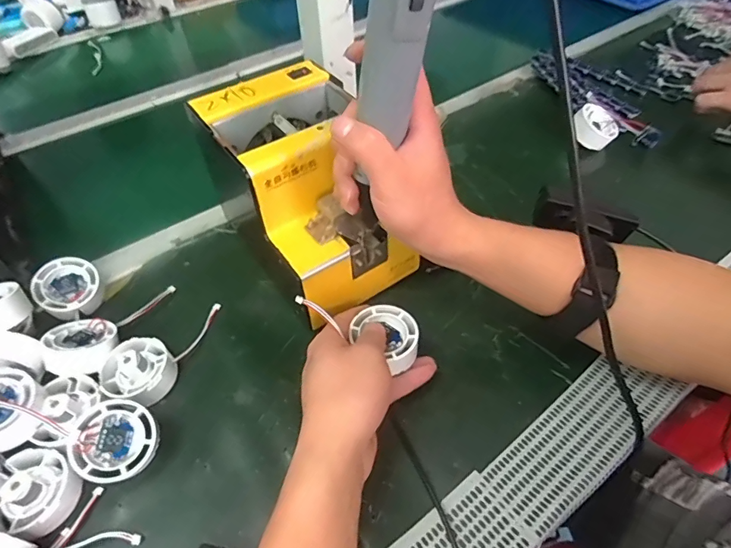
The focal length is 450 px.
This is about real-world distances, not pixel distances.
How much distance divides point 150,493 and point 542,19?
122.1cm

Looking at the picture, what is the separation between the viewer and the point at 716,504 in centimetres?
45.7

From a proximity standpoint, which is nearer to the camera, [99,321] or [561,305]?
[561,305]

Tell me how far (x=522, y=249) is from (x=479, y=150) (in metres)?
0.305

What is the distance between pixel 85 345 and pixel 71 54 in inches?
33.53

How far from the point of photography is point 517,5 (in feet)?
3.519

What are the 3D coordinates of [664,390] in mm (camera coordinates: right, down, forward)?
(220, 86, 329)

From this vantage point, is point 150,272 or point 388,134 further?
point 150,272

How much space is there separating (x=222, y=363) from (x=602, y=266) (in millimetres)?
300

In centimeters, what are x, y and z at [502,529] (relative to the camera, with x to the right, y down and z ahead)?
(8.9, 16.6, 29.0)

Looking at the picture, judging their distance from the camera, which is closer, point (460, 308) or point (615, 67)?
point (460, 308)

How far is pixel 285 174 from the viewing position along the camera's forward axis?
1.116ft

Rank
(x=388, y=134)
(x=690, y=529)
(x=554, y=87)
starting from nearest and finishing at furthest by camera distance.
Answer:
1. (x=388, y=134)
2. (x=690, y=529)
3. (x=554, y=87)

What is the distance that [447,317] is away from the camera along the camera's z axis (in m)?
0.399

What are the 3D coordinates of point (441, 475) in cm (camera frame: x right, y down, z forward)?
(5.3, 14.2, 31.4)

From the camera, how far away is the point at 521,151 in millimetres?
561

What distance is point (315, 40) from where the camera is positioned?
0.451m

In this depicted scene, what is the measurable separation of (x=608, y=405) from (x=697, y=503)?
24.8 cm

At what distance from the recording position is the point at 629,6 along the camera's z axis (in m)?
0.876

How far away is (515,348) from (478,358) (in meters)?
0.034

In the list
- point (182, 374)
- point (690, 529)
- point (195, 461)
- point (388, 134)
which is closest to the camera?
point (388, 134)

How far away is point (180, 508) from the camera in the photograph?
0.310m

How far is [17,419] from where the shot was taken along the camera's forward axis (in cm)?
32.4
